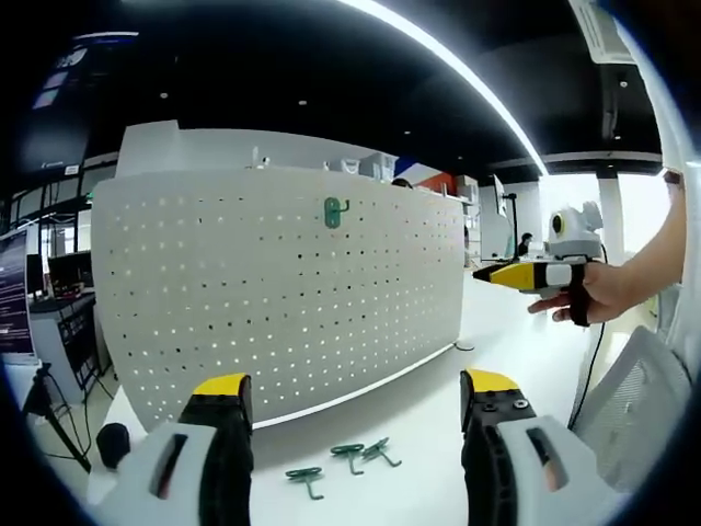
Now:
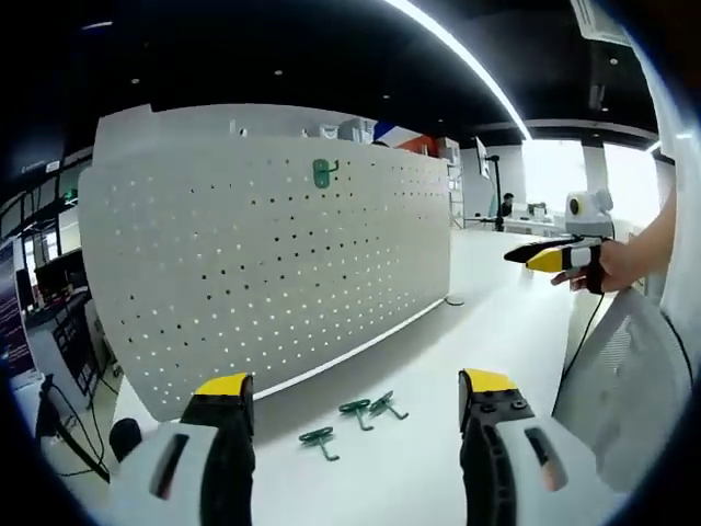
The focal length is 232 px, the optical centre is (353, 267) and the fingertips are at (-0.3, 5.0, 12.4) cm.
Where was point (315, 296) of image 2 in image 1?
[319, 337]
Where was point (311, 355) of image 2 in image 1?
[309, 394]
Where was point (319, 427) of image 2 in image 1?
[307, 466]
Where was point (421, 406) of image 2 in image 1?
[416, 454]
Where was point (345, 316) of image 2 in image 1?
[348, 358]
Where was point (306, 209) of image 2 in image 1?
[314, 249]
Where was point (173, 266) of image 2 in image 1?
[177, 292]
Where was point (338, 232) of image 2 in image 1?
[346, 274]
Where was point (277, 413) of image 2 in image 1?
[265, 448]
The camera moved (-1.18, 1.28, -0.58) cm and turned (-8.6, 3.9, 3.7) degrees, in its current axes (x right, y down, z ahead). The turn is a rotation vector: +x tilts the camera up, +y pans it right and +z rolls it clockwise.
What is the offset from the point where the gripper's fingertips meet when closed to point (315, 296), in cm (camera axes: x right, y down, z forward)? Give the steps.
Same point in image 1: (319, 337)
Lens distortion: small
Without the rotation = (319, 337) rotated by (8.6, -3.9, -3.7) degrees = (308, 303)
Disparity in x = 308 − 315 = -7 px, too small to triangulate
Depth ≈ 34.1 cm
Right of the camera = (x − centre x) × depth ÷ focal length = (315 − 353) × 34.1 ÷ 232 = -5.6 cm
Down from the camera = (y − centre y) × depth ÷ focal length = (296 − 267) × 34.1 ÷ 232 = 4.3 cm
From the fingertips = (right, down, depth) − fingertips = (-5.6, 4.3, 34.1) − (-0.3, 5.0, 12.4) = (-5.3, -0.7, 21.7) cm
Between the fingers? no
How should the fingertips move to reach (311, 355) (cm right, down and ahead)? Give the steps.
Same point in image 1: (309, 394)
Lens distortion: too large to triangulate
Depth ≈ 35.2 cm
Right of the camera ≈ -6.8 cm
Down from the camera ≈ 14.3 cm
From the fingertips = (right, down, depth) − fingertips = (-6.8, 14.3, 35.2) − (-0.3, 5.0, 12.4) = (-6.5, 9.3, 22.8) cm
Between the fingers? no
